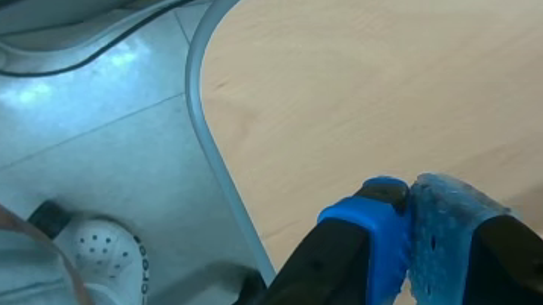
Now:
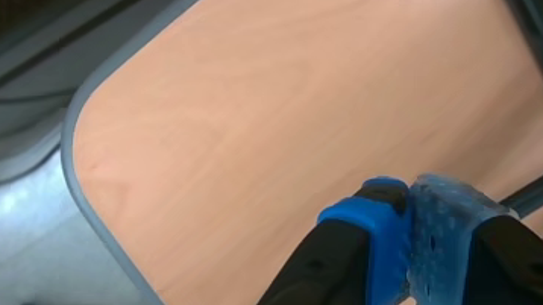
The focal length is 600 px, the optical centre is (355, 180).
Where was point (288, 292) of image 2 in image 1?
on the gripper
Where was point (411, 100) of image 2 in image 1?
out of view
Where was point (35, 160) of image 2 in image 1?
[82, 56]
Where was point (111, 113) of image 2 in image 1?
[254, 28]
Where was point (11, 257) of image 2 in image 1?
[40, 151]
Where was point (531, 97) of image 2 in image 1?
out of view
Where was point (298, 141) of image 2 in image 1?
[453, 101]
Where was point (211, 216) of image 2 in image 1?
[338, 164]
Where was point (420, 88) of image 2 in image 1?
out of view
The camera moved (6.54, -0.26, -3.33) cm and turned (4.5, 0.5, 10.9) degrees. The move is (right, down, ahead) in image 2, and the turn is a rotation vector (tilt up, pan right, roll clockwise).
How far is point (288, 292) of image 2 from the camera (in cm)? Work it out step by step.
Same point in image 1: it moves with the camera, so can't triangulate
Depth by eye ≈ 8.7 cm
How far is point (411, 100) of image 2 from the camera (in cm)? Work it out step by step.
Same point in image 1: out of view, so can't triangulate
Depth by eye ≈ 30.3 cm
